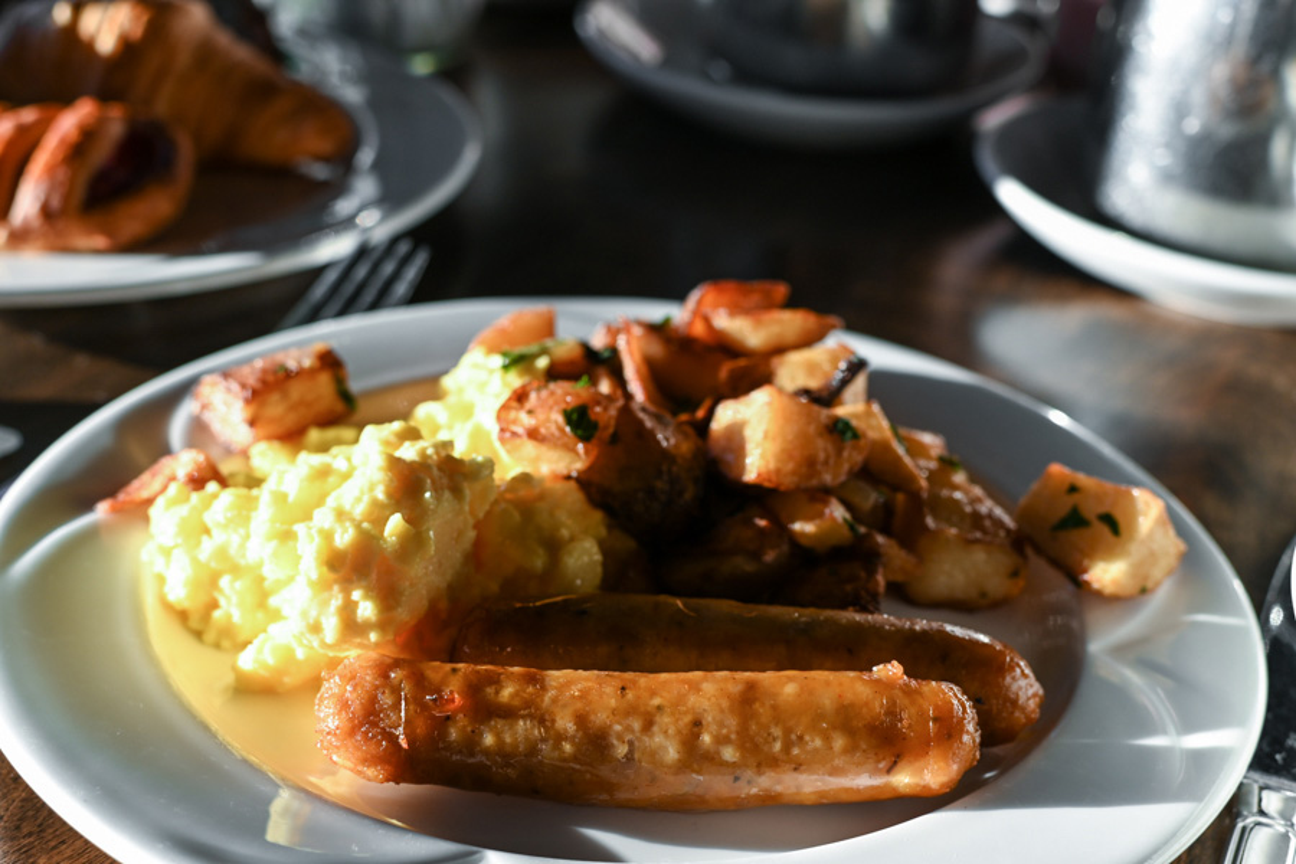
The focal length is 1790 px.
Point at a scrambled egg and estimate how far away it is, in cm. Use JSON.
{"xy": [369, 537], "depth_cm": 29.2}
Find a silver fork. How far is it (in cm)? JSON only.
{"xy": [362, 282], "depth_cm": 45.5}
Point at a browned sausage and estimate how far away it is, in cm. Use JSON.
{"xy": [645, 735], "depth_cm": 27.4}
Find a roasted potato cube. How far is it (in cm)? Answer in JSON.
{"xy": [955, 533], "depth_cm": 33.0}
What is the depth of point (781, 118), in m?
0.555
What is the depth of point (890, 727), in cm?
27.7
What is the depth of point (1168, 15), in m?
0.448
